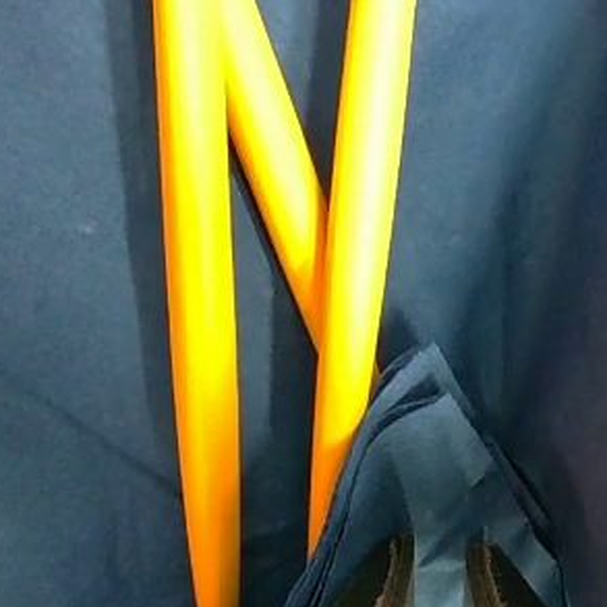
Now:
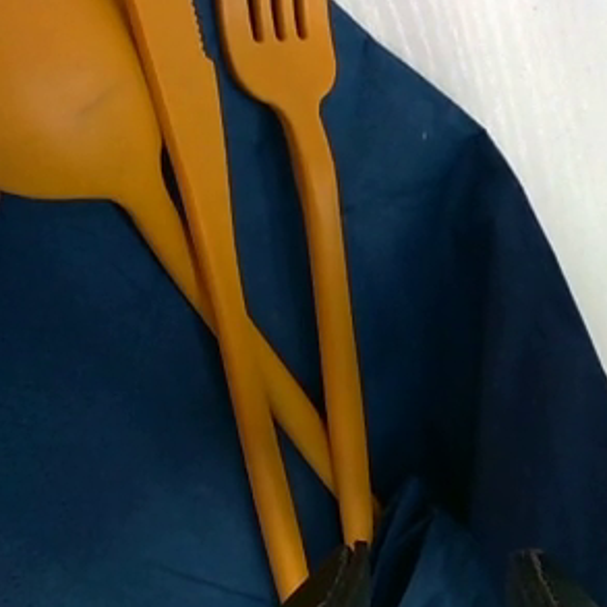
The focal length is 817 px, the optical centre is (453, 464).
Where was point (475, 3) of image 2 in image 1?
out of view
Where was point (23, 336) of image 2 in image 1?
out of view
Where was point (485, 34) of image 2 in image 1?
out of view
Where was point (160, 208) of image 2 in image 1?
out of view
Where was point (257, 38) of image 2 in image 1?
out of view
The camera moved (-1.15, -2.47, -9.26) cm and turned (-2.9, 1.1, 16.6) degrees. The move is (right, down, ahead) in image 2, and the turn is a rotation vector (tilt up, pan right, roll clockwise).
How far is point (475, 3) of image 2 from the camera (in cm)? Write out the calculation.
Same point in image 1: out of view, so can't triangulate
Depth ≈ 18.5 cm
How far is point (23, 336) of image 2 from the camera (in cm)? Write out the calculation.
Same point in image 1: out of view, so can't triangulate
Depth ≈ 13.7 cm
